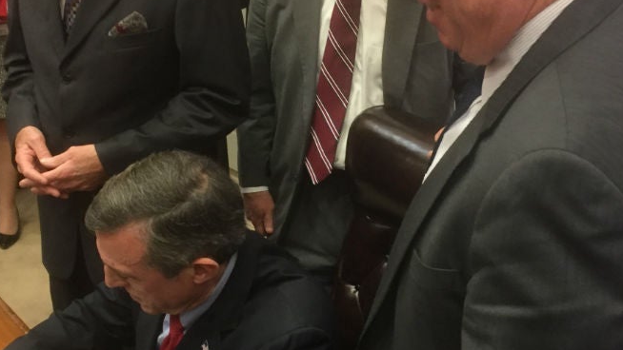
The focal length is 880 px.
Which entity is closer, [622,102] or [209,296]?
[622,102]

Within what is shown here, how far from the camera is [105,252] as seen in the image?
146 centimetres

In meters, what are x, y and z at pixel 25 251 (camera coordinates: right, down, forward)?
(-1.14, 0.31, 3.52)

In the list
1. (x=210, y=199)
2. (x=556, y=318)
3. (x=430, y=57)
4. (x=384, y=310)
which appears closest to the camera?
(x=556, y=318)

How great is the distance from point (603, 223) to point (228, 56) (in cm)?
123

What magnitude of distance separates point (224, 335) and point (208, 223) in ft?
0.66

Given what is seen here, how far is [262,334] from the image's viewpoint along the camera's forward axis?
1.46m

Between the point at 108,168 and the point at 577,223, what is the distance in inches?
50.2

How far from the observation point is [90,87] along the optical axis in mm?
1898

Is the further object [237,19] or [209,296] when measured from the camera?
[237,19]

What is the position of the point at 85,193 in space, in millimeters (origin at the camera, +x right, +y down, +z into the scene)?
(-521, 43, 2032)

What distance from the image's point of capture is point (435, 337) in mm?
1016

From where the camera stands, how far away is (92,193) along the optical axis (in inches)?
79.6

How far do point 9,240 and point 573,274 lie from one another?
311 centimetres

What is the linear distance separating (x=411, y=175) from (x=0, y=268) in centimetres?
244

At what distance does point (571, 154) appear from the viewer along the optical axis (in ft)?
2.64

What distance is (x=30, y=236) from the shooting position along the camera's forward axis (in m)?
3.64

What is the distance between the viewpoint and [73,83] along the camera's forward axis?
191 cm

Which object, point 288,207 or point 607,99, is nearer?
point 607,99

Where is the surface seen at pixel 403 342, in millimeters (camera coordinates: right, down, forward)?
(111, 203, 1065)

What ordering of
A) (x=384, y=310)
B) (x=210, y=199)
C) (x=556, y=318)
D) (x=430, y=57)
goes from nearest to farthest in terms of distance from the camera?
(x=556, y=318)
(x=384, y=310)
(x=210, y=199)
(x=430, y=57)

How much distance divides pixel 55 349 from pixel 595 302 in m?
1.04

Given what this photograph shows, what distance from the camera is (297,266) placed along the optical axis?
5.35 feet
